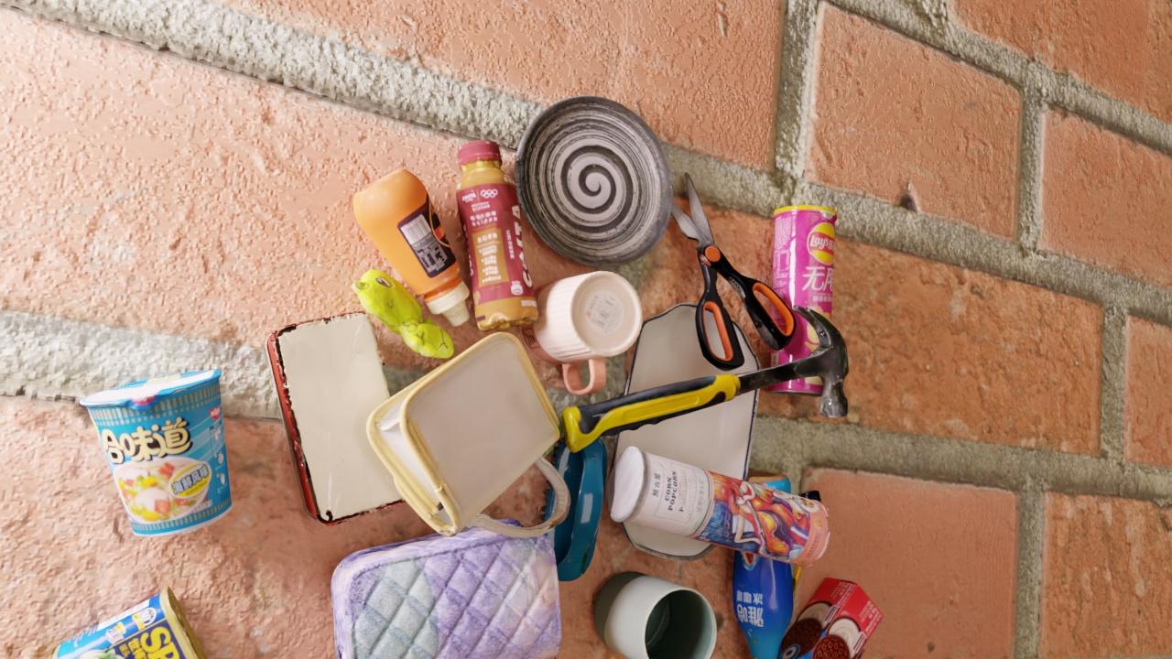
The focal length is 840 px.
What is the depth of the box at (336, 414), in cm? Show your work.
Opposite edges: (315, 319), (362, 514)
Real size across the view ≈ 16.8 cm
Apparent size = sqrt((362 - 315)^2 + (514 - 319)^2) = 201 px
Depth = focal length * real size / apparent size = 840 * 16.8 / 201 = 70.2 cm
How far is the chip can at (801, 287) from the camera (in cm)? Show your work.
Opposite edges: (805, 204), (800, 393)
Real size across the view ≈ 21.5 cm
Apparent size = sqrt((805 - 800)^2 + (393 - 204)^2) = 189 px
Depth = focal length * real size / apparent size = 840 * 21.5 / 189 = 95.6 cm
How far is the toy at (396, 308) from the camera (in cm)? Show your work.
Opposite edges: (363, 274), (447, 359)
Real size across the view ≈ 10.6 cm
Apparent size = sqrt((447 - 363)^2 + (359 - 274)^2) = 120 px
Depth = focal length * real size / apparent size = 840 * 10.6 / 120 = 74.2 cm
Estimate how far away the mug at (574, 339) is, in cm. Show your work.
Opposite edges: (634, 288), (565, 387)
Real size across the view ≈ 11.5 cm
Apparent size = sqrt((634 - 565)^2 + (387 - 288)^2) = 121 px
Depth = focal length * real size / apparent size = 840 * 11.5 / 121 = 79.8 cm
